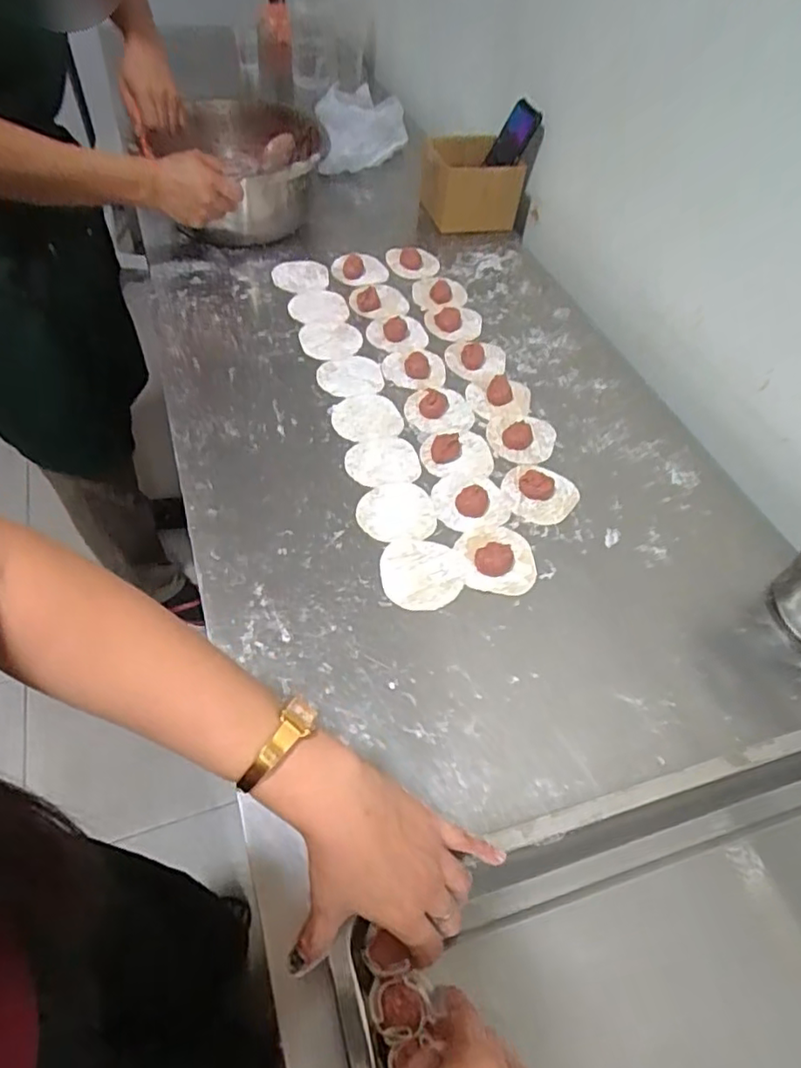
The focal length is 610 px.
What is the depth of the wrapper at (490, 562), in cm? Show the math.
Edge pixels: (453, 549), (531, 549)
True size: about 7.9 cm
Size in the image = 531 - 453 = 78 px
Depth = focal length * true size / size in the image = 610 * 7.9 / 78 = 61.8 cm
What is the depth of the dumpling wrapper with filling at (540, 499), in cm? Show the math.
Edge pixels: (501, 490), (578, 490)
True size: about 8.4 cm
Size in the image = 578 - 501 = 77 px
Depth = focal length * true size / size in the image = 610 * 8.4 / 77 = 66.5 cm
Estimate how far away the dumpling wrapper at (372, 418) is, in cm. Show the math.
Edge pixels: (331, 423), (400, 413)
True size: about 8.5 cm
Size in the image = sqrt((400 - 331)^2 + (423 - 413)^2) = 70 px
Depth = focal length * true size / size in the image = 610 * 8.5 / 70 = 74.1 cm
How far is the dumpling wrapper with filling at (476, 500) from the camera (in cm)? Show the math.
Edge pixels: (432, 503), (510, 503)
True size: about 8.4 cm
Size in the image = 510 - 432 = 78 px
Depth = focal length * true size / size in the image = 610 * 8.4 / 78 = 65.7 cm
